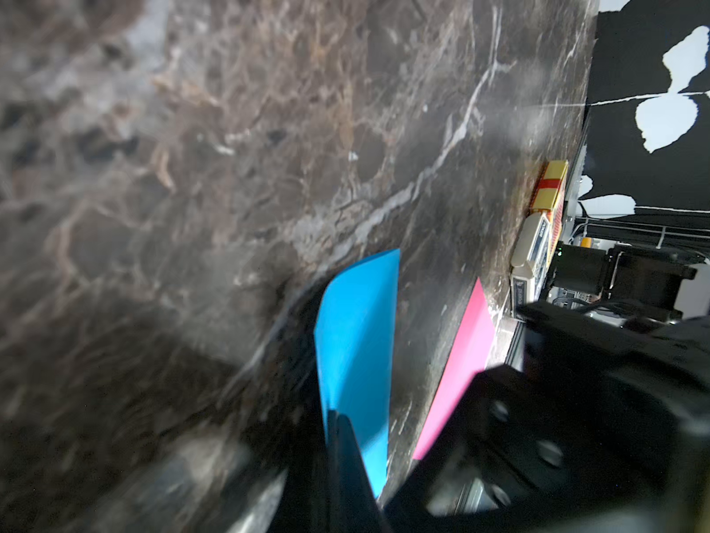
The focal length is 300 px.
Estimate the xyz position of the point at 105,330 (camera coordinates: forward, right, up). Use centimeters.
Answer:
(4.7, -4.2, -1.0)

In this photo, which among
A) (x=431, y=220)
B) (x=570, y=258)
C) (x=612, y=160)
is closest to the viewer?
(x=431, y=220)

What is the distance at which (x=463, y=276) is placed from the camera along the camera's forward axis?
19.1 cm

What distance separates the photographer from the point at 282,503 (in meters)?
0.063

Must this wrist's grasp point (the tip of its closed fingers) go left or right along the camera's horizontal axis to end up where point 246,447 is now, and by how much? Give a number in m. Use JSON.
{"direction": "left", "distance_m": 0.021}

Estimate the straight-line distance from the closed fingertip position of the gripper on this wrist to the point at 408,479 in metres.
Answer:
0.035

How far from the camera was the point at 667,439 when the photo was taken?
83mm

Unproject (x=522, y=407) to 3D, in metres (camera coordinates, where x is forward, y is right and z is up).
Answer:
(0.120, 0.062, -0.049)

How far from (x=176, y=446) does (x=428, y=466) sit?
0.086m

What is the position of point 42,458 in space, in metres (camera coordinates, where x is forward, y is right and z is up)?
(0.043, -0.049, -0.028)

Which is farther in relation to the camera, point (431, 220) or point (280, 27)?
point (431, 220)

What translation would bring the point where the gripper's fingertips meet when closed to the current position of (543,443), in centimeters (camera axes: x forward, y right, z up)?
(0.9, 7.0, -0.6)

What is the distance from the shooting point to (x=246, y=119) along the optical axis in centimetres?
5.8

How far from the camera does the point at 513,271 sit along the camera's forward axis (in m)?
0.298

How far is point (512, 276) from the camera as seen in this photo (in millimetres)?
302

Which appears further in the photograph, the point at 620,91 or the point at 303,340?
the point at 620,91

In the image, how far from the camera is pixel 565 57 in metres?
0.309

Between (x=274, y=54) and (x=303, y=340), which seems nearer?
(x=274, y=54)

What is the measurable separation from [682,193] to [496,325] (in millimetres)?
634

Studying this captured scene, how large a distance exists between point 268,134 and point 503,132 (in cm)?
18.4

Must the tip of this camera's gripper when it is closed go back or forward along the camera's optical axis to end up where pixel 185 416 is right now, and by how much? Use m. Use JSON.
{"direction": "back", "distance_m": 0.035}

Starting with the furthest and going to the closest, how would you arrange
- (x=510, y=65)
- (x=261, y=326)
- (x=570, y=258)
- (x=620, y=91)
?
(x=620, y=91), (x=570, y=258), (x=510, y=65), (x=261, y=326)

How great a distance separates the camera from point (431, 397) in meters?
0.190

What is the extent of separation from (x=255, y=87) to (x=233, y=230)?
0.091ft

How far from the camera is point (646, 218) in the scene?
71.0 cm

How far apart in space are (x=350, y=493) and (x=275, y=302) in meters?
0.043

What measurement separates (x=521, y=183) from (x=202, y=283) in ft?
0.918
